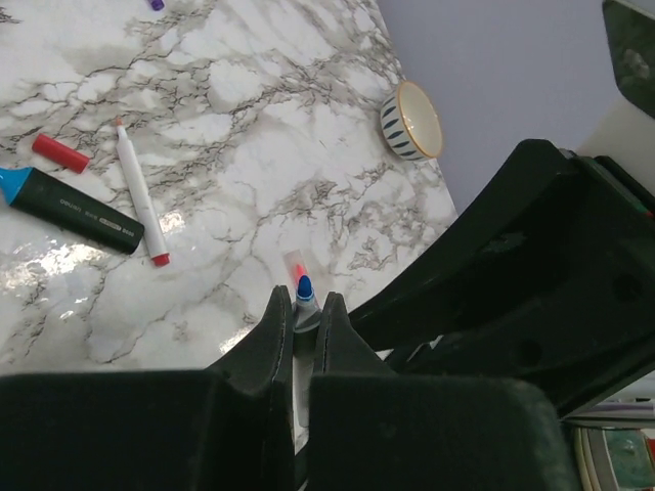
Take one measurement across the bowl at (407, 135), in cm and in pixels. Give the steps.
True size ≈ 10.2 cm
Edge pixels: (397, 86), (421, 159)
Size in pixels = √((421 − 397)² + (159 − 86)²) = 77 px
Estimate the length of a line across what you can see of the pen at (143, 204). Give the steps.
True size ≈ 11.2 cm
Edge pixels: (117, 119), (162, 265)
Size in pixels = √((162 − 117)² + (265 − 119)²) = 153 px
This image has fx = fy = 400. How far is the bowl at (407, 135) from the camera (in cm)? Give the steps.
Depth = focal length × true size ÷ size in pixels = 400 × 10.2 ÷ 77 = 53.0 cm
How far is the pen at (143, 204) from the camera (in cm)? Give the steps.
Depth = focal length × true size ÷ size in pixels = 400 × 11.2 ÷ 153 = 29.3 cm
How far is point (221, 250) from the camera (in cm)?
33.6
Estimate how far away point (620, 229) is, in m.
0.11
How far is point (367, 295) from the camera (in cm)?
46.6
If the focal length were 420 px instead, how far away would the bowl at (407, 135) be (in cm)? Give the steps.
Depth = focal length × true size ÷ size in pixels = 420 × 10.2 ÷ 77 = 55.6 cm
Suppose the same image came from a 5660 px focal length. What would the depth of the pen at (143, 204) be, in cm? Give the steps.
Depth = focal length × true size ÷ size in pixels = 5660 × 11.2 ÷ 153 = 414.3 cm
